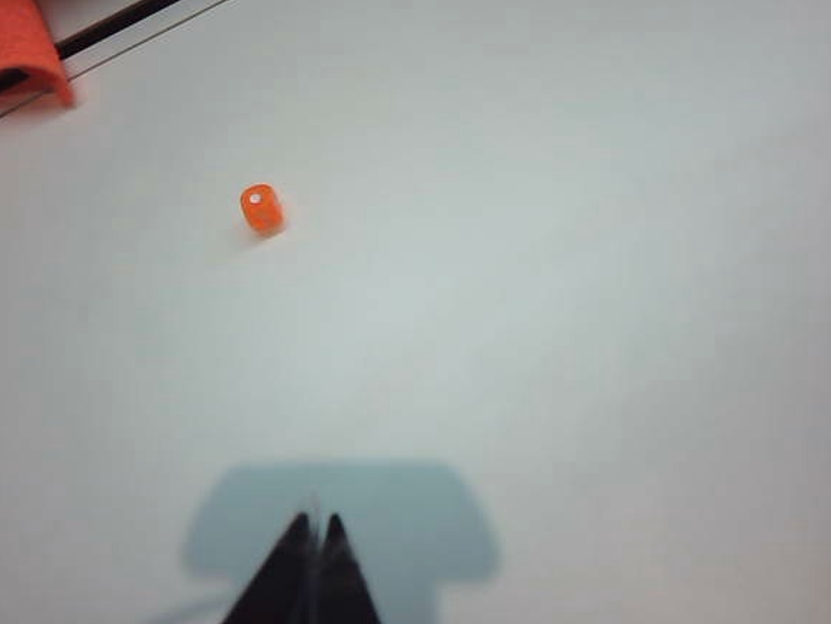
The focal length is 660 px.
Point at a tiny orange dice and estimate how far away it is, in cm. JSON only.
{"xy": [261, 209], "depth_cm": 22.9}
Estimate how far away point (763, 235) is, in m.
0.198
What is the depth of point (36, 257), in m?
0.255
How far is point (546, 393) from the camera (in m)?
0.191
